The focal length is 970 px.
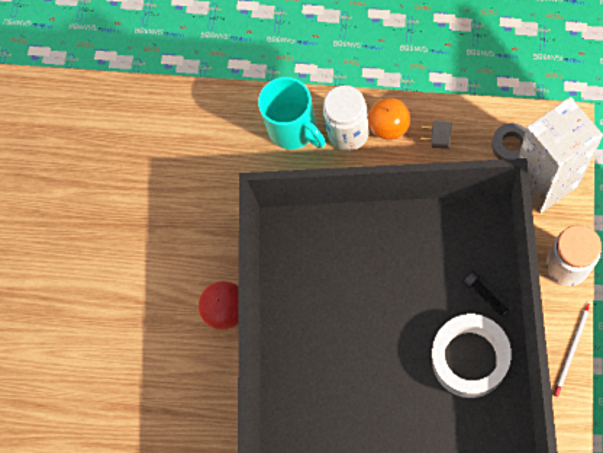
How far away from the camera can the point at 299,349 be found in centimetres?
138.9

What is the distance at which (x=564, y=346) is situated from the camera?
1.351 metres

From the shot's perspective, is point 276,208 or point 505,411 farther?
point 276,208

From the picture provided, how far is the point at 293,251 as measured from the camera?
4.702ft

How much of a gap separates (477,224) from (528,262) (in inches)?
5.91

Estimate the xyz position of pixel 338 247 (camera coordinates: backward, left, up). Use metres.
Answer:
(-1.428, -0.054, -0.031)

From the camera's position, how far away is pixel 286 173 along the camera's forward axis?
1346mm

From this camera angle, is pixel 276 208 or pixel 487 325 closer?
pixel 487 325

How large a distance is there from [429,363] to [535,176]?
11.94 inches

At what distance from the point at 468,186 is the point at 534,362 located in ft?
0.893

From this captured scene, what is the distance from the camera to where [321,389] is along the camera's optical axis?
1.368m

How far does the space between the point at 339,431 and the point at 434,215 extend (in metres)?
0.340

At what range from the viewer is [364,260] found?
141.8cm

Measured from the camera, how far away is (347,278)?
1413 mm

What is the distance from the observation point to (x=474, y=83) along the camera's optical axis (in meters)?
2.432

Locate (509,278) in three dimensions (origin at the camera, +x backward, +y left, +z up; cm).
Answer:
(-138.6, -30.1, -7.6)

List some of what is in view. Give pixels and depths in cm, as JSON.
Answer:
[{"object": "box", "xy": [558, 153], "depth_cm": 122.8}, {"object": "pen", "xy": [571, 352], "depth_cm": 134.0}]
